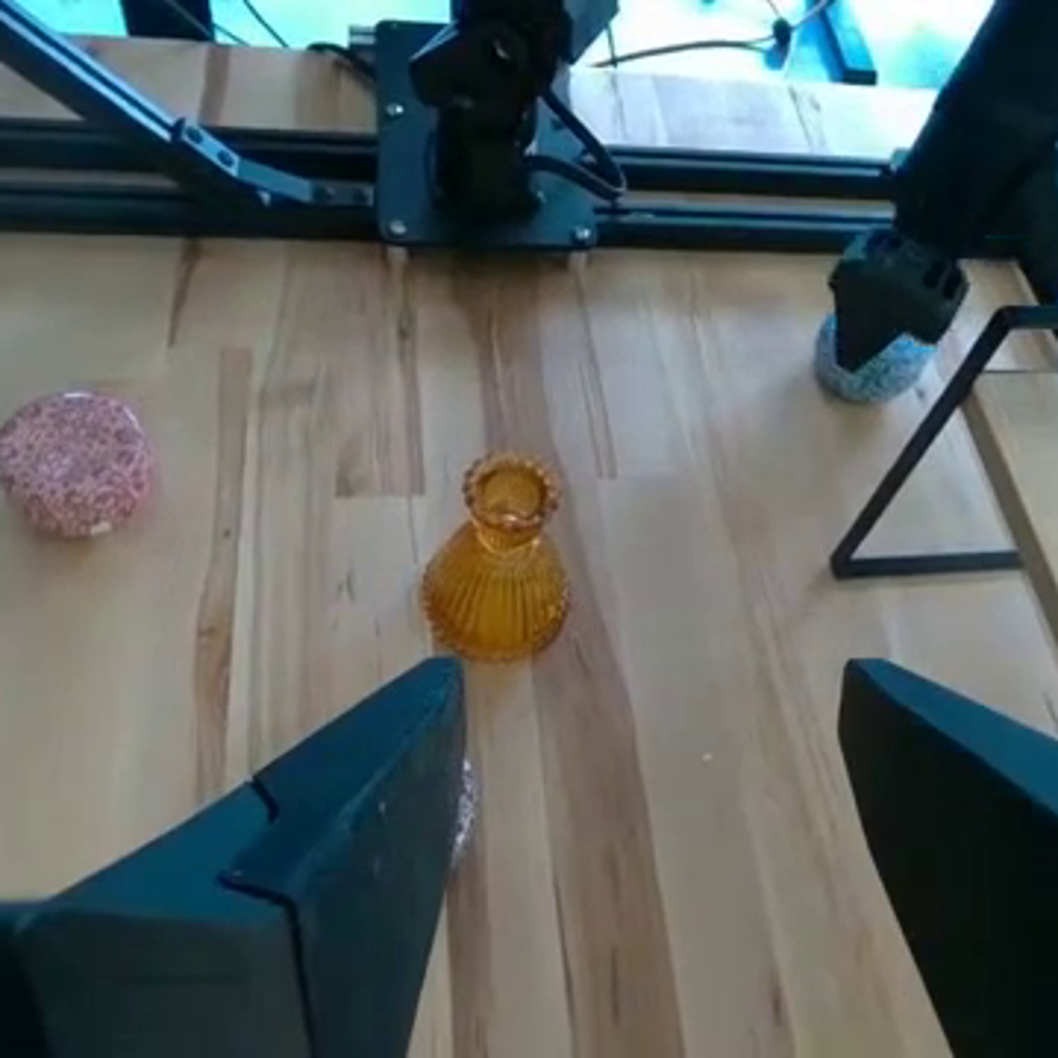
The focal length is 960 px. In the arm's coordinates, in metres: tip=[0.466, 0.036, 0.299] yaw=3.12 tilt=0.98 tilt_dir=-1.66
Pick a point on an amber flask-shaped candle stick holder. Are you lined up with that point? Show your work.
Amber flask-shaped candle stick holder: at (492, 577)
Spot straight below the gripper: (523, 1040)
Offset right in the image ≈ -0.024 m
Offset up in the image ≈ 0.174 m
Image right, in the arm's axes = (cos(yaw), sin(yaw)) = (cos(3.12), sin(3.12)) = (-1.000, 0.022)
Image up, in the arm's axes = (-sin(yaw), cos(yaw)) = (-0.022, -1.000)
Move = offset right · image right + offset up · image up = -0.024 · (-1.000, 0.022) + 0.174 · (-0.022, -1.000) = (0.020, -0.175) m
Target = tip + move = (0.466, 0.036) + (0.020, -0.175) = (0.486, -0.139) m
Length of the move = √(0.020² + (-0.175)²) = 0.176 m
Lined up (within 0.02 m)? 0.176 ≥ 0.02, so no
